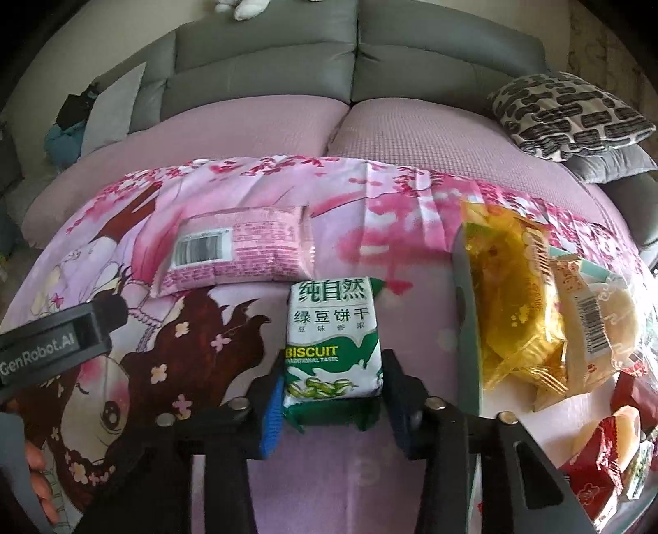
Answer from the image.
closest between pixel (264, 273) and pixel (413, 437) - pixel (413, 437)
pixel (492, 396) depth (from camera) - 11 centimeters
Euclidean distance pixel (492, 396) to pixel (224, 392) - 14 centimeters
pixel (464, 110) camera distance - 54 centimeters
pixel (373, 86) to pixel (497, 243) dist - 81 centimeters
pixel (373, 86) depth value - 61 centimeters
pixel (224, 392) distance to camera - 11 centimeters
